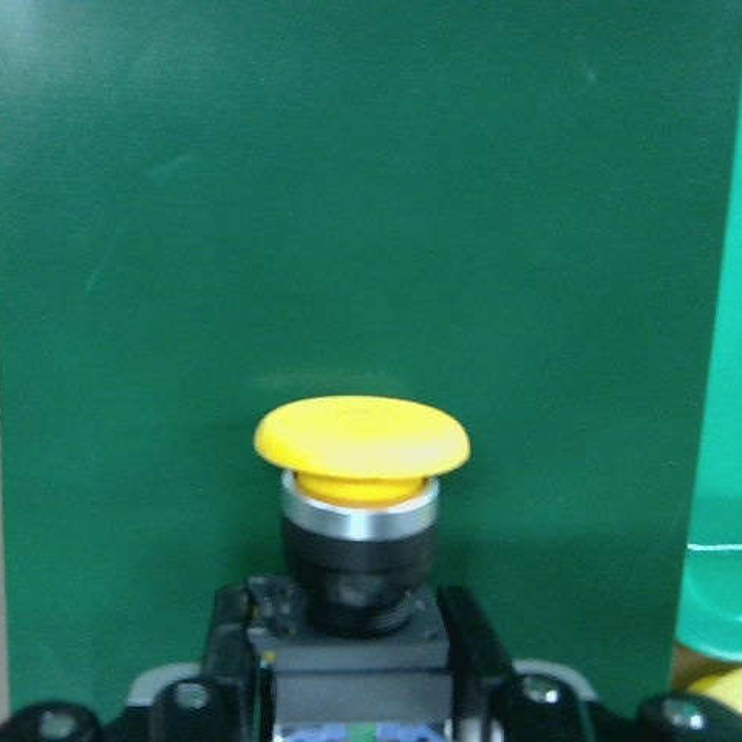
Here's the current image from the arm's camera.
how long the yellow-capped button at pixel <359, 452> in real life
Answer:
Approx. 1.5 in
